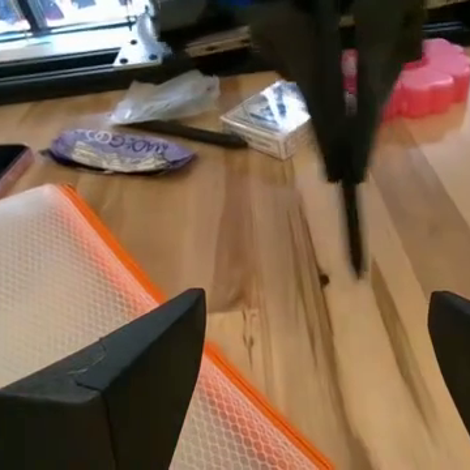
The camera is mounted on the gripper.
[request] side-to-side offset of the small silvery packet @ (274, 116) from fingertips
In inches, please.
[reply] left: 0.6
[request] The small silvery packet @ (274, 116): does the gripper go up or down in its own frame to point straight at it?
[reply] up
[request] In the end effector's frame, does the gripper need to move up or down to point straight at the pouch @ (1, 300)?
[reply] down
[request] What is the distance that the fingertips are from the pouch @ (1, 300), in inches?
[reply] 8.2
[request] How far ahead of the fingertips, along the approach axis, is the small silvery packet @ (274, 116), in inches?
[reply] 10.1
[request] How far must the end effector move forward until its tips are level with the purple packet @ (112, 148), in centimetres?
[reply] 24.9
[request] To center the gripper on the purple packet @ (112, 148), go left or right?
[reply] left
